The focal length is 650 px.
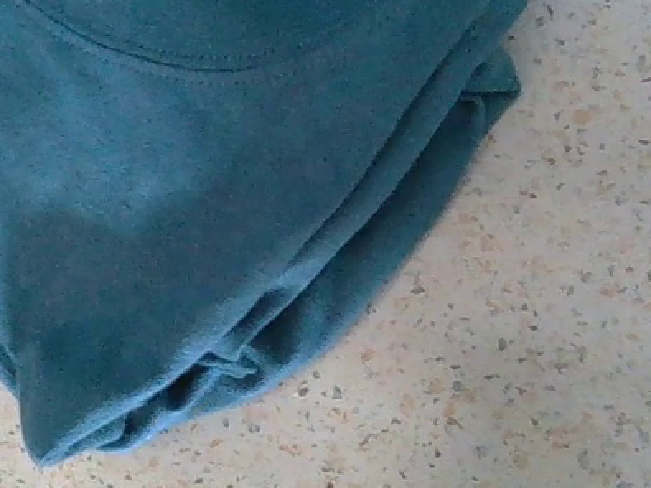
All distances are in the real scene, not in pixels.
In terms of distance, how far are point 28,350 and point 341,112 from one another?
4.32 inches

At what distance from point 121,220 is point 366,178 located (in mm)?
69

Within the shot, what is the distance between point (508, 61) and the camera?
0.603ft

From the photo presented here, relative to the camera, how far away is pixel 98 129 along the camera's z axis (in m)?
0.182

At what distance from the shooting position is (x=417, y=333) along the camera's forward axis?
177 mm

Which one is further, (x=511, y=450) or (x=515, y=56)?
(x=515, y=56)

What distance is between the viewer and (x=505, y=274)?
174mm

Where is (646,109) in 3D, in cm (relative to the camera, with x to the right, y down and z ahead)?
(8.2, -3.4, 17.4)

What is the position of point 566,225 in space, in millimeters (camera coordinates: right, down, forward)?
(62, -5, 173)

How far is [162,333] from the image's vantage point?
0.170 m

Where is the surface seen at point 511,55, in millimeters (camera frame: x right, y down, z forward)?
(51, -52, 186)

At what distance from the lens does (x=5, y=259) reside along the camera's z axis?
0.183 meters

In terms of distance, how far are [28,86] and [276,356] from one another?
0.106 m

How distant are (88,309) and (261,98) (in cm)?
7.5

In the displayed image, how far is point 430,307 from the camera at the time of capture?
0.582 feet

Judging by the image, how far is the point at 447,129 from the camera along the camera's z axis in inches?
7.08

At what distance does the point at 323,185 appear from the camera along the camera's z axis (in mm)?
168

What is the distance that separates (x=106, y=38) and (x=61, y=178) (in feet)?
0.136

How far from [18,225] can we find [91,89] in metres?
0.045
